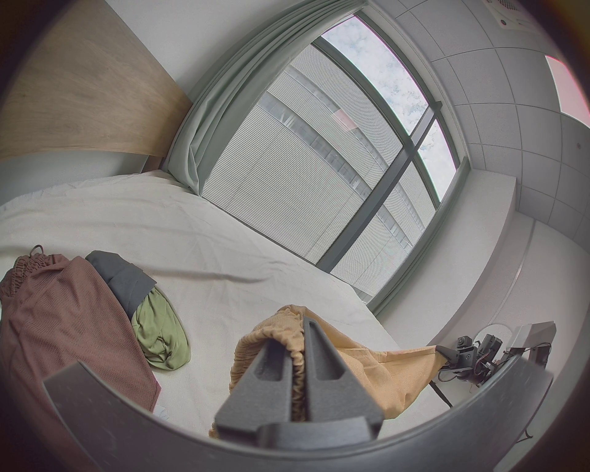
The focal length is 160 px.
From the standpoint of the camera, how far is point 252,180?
1.112 metres

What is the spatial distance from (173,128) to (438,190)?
2.949m

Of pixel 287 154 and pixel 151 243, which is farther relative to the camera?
pixel 287 154

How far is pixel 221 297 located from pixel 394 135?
1.992m

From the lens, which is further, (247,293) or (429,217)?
(429,217)

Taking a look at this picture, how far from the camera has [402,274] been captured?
172.6cm

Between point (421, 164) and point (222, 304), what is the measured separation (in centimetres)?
223.4

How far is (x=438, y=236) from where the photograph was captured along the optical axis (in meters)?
1.639

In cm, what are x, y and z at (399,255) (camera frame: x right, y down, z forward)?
(136.7, 24.4, 184.0)

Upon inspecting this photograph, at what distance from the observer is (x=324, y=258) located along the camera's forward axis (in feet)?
5.158

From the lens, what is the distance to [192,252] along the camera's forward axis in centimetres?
46.4

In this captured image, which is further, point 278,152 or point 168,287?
point 278,152

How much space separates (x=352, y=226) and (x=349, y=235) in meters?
0.098

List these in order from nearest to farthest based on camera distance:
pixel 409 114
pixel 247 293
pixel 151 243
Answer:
pixel 151 243, pixel 247 293, pixel 409 114

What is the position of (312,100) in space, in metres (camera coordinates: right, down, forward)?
(0.143, -1.066, 1.008)

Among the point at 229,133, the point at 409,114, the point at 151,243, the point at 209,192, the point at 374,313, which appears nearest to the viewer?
the point at 151,243

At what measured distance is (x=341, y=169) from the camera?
4.298ft

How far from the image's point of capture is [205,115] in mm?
717

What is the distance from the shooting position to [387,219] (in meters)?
1.556

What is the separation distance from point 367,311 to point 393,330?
813 millimetres

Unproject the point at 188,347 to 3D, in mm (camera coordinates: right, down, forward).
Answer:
(-191, 201, 216)

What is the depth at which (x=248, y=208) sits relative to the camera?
46.45 inches

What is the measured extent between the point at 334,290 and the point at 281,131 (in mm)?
1252
